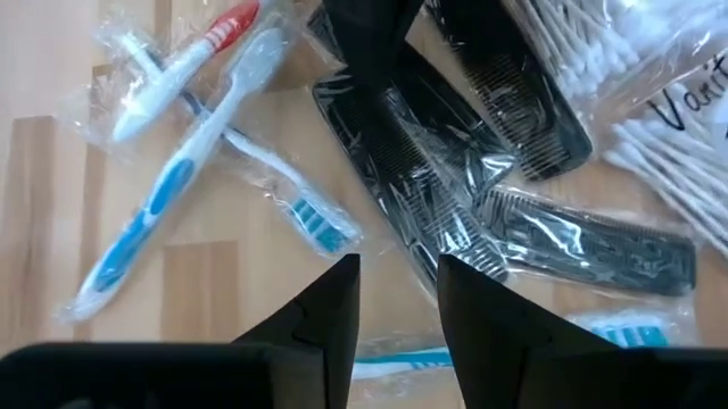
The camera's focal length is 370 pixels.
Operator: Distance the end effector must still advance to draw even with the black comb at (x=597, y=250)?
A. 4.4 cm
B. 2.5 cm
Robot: A
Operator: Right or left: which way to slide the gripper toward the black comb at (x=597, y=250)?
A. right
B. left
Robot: A
